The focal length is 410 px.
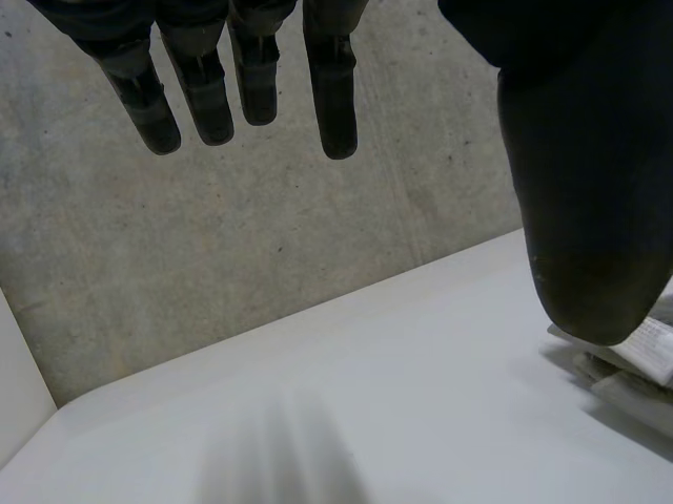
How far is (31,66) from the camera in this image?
1.706ft

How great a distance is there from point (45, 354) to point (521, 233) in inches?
28.75

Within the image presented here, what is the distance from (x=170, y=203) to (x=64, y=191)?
0.437 feet

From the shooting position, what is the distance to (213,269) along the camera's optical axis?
0.60m

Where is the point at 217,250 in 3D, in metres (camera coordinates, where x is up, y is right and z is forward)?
(0.007, -0.174, 0.596)

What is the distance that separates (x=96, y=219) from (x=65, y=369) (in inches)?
8.30

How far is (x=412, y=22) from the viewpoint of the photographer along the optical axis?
2.082 ft

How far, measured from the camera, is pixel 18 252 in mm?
536

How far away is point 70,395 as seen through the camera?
56.6cm

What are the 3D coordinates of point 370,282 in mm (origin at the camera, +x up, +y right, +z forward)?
(-44, 52, 656)

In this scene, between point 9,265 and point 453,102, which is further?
point 453,102

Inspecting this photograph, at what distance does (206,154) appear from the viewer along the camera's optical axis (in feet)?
1.90

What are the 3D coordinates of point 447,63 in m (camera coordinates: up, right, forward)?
(0.307, 0.175, 0.654)

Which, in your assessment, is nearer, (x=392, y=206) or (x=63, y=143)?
(x=63, y=143)

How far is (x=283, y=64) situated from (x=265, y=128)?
0.10 meters

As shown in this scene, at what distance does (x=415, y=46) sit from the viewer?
2.097 feet

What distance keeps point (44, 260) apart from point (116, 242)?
0.301 feet

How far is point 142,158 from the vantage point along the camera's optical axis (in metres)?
0.56

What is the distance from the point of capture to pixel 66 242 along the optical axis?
21.59 inches

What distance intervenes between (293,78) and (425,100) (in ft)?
0.69
